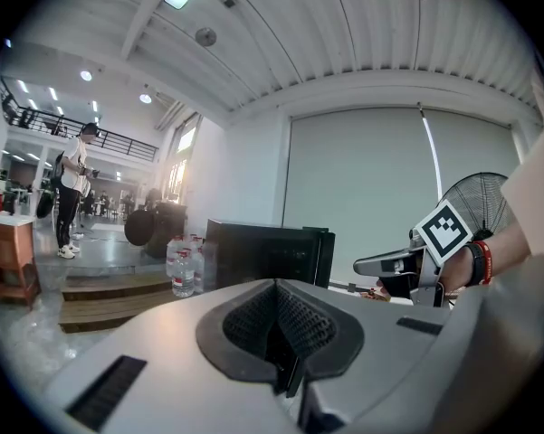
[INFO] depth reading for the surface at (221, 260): 0.37 meters
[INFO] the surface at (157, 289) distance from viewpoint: 1.22 meters
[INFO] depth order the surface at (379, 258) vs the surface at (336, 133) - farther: The surface at (336, 133)
